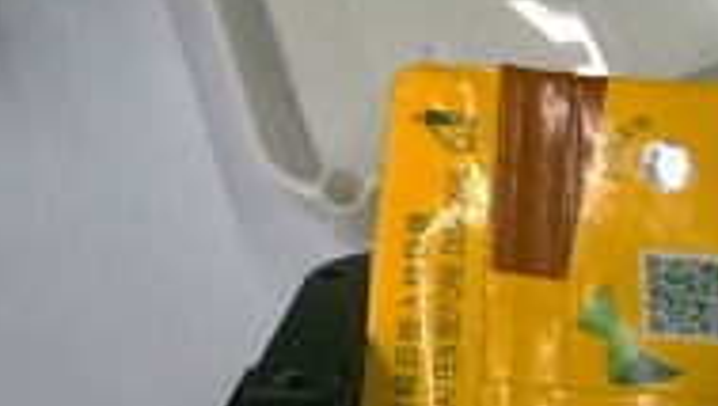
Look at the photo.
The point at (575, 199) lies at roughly nine centimetres from the camera.
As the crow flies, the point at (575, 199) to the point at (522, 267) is one centimetre.
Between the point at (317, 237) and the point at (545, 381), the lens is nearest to the point at (545, 381).
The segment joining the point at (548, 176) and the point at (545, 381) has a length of two centimetres.
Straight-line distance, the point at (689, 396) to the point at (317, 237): twenty-two centimetres.
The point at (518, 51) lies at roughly thirty-one centimetres from the camera.
